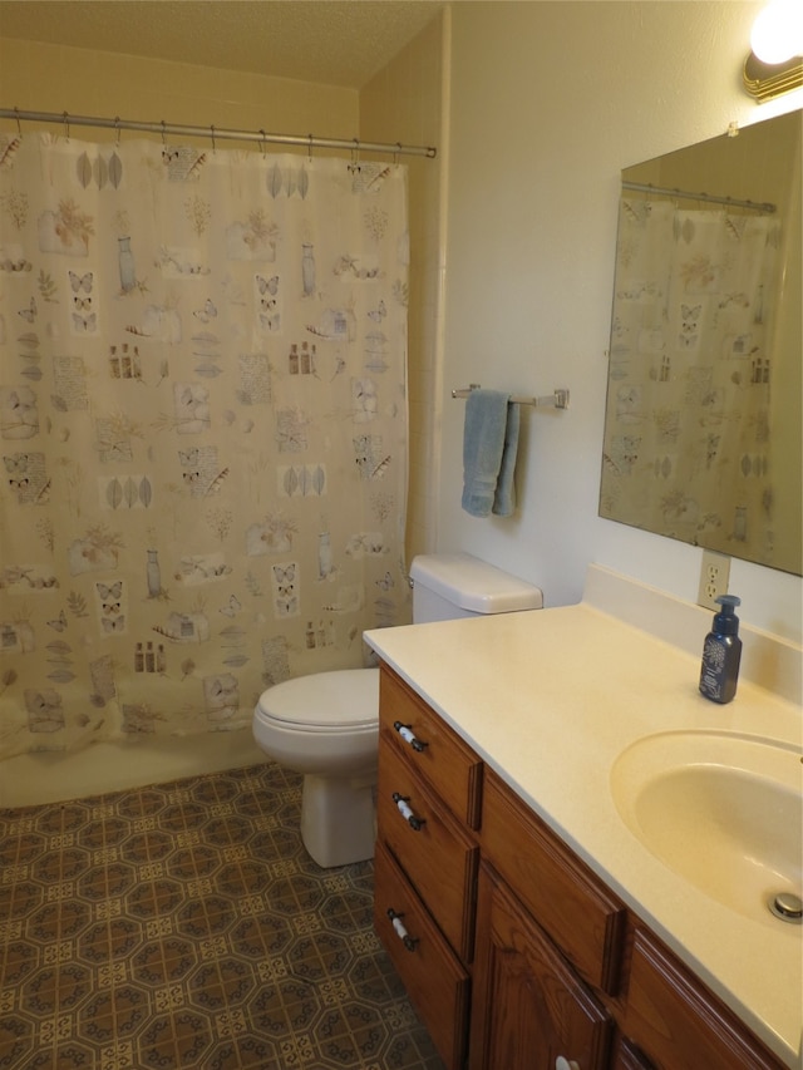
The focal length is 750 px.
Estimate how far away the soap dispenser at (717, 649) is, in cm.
123.1
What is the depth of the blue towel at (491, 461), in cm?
199.2
